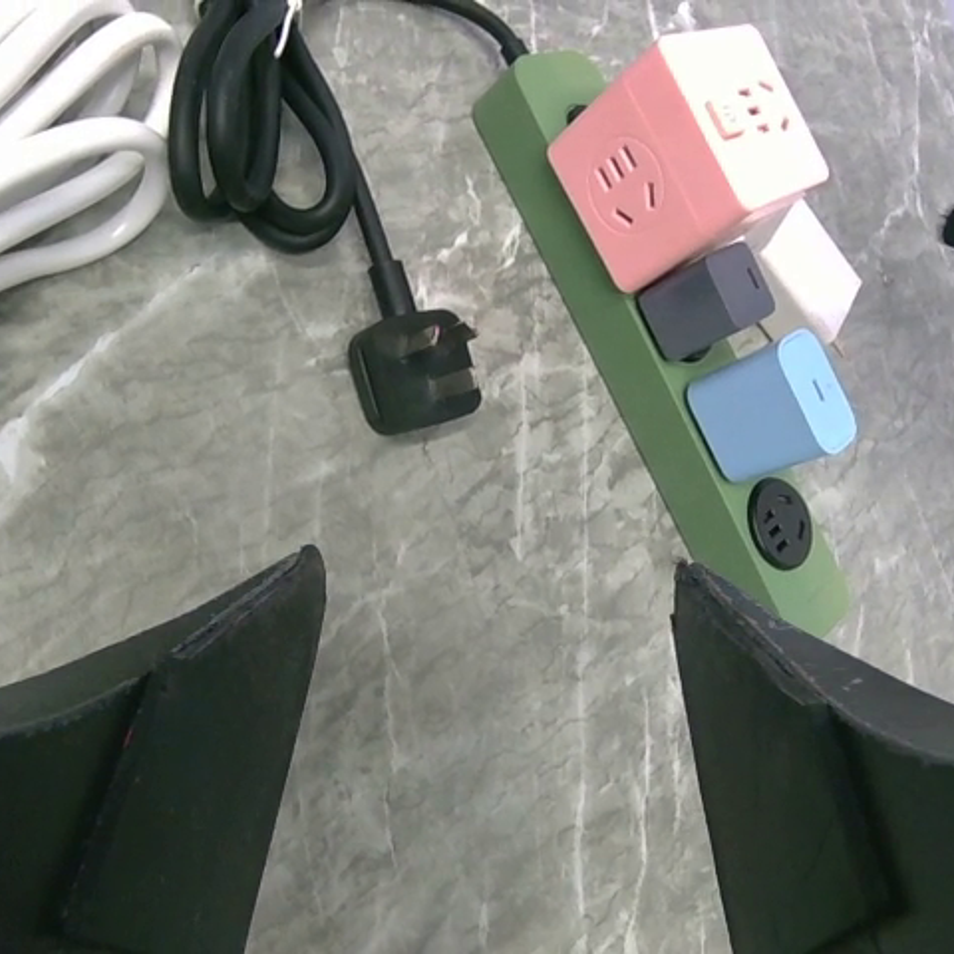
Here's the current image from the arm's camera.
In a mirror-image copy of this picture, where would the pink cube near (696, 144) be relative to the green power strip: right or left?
Left
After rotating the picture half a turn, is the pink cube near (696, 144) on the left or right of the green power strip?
Left
